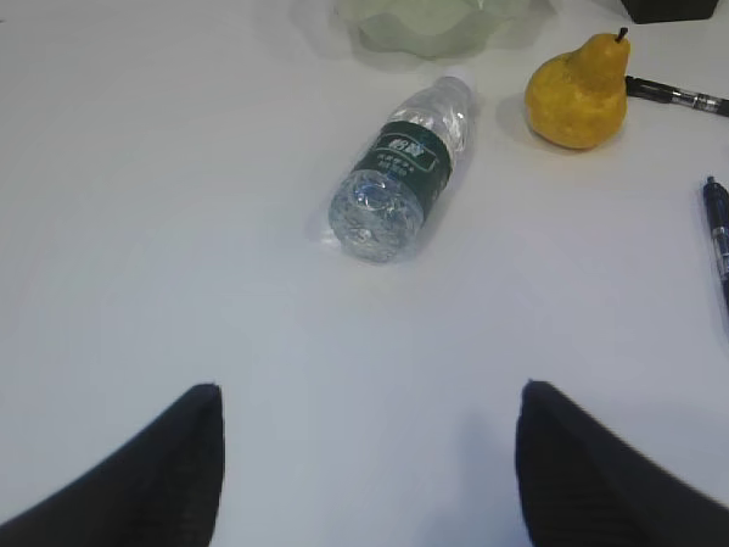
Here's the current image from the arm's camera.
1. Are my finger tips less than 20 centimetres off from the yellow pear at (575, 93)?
No
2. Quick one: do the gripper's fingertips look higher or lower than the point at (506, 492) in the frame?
Higher
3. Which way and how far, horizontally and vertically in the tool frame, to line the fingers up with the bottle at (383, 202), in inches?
0.5 inches to the right and 1.0 inches down
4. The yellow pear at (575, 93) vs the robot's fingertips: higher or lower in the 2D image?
Higher
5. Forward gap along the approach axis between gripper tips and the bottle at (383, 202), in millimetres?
271 millimetres
